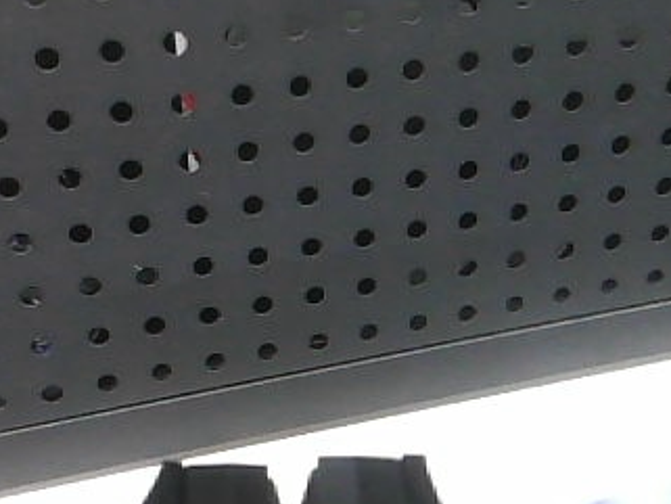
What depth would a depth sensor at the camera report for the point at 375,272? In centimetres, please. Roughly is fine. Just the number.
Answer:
31
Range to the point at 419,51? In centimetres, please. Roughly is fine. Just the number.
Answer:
29
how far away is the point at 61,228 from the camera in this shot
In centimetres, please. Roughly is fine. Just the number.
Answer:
28
